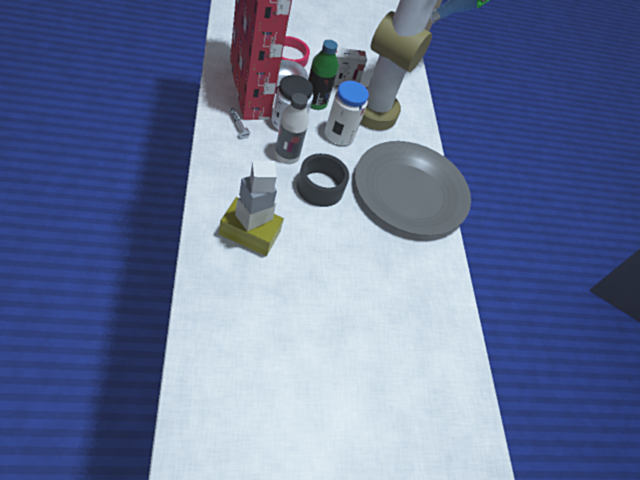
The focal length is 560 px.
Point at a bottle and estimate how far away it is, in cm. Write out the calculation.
Pixel: (323, 74)
Edges: (313, 109), (331, 40)
Size in pixels = sqrt((331 - 313)^2 + (109 - 40)^2) = 71 px
Actual size: about 15.4 cm
Distance from the camera = focal length * actual size / size in pixels = 560 * 15.4 / 71 = 121.5 cm
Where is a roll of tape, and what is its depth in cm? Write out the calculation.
Pixel: (327, 169)
Edges: (314, 205), (330, 155)
Size in pixels = sqrt((330 - 314)^2 + (205 - 155)^2) = 52 px
Actual size: about 10.6 cm
Distance from the camera = focal length * actual size / size in pixels = 560 * 10.6 / 52 = 114.2 cm
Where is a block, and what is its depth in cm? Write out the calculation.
Pixel: (263, 176)
Edges: (263, 161), (263, 191)
Size in pixels = 191 - 161 = 30 px
Actual size: about 4.7 cm
Distance from the camera = focal length * actual size / size in pixels = 560 * 4.7 / 30 = 87.7 cm
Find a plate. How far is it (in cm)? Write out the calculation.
Pixel: (413, 187)
Edges: (359, 161), (467, 214)
Size in pixels = sqrt((467 - 359)^2 + (214 - 161)^2) = 120 px
Actual size: about 24.0 cm
Distance from the camera = focal length * actual size / size in pixels = 560 * 24.0 / 120 = 112.0 cm
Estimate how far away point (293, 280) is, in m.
0.959
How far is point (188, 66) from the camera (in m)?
2.532
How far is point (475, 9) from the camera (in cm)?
333.7
